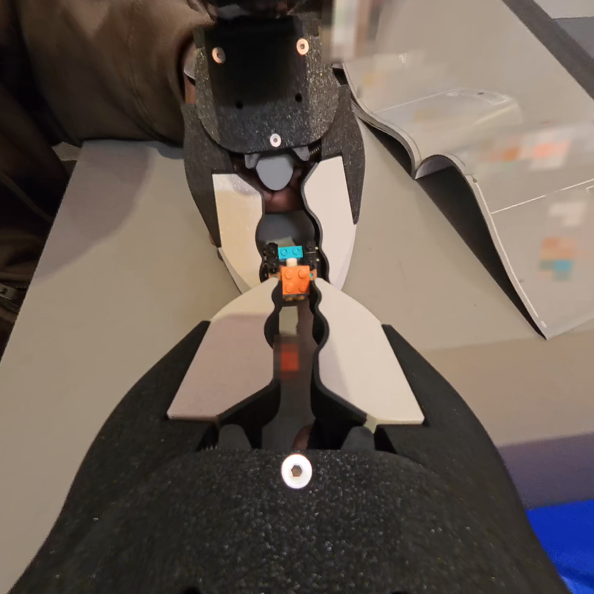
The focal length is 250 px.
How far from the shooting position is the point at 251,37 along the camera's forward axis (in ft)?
0.390

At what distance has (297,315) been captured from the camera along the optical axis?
0.184 meters

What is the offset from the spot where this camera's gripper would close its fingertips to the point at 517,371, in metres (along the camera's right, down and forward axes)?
(0.149, 0.058, 0.023)

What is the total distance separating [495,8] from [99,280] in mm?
644

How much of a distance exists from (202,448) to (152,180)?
26.0cm

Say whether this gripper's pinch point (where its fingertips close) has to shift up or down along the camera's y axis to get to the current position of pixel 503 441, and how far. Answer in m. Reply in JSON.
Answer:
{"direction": "down", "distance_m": 0.096}

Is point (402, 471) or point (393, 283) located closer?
point (402, 471)

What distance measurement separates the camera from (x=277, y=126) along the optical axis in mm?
132

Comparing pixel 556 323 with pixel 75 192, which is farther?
pixel 75 192

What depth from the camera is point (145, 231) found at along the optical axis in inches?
8.44

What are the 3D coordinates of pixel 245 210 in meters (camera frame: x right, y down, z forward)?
(-0.031, -0.051, 0.147)

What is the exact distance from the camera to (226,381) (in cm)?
7.2

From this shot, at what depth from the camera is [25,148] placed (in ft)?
0.717

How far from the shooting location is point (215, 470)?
0.050 meters

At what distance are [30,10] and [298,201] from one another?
25.0cm

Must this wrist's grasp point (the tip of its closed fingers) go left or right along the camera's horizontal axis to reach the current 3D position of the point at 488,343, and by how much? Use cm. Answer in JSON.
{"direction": "right", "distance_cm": 13.6}

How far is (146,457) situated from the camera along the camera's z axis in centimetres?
5.5

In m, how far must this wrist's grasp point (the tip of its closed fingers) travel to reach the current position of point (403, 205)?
0.147

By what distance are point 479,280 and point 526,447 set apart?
0.372ft

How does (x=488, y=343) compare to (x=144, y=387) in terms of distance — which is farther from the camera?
(x=488, y=343)

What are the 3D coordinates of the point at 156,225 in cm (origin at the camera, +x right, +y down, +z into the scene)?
(-12.2, -6.2, 21.7)

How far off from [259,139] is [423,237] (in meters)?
0.154

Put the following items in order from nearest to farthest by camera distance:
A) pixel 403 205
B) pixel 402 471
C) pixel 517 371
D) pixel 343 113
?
pixel 402 471
pixel 343 113
pixel 517 371
pixel 403 205

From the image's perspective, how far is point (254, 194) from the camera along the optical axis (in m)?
0.145

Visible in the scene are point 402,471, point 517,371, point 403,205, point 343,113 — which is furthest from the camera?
point 403,205

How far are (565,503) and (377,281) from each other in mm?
164

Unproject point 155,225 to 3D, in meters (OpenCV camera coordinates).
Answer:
(-0.123, -0.063, 0.217)
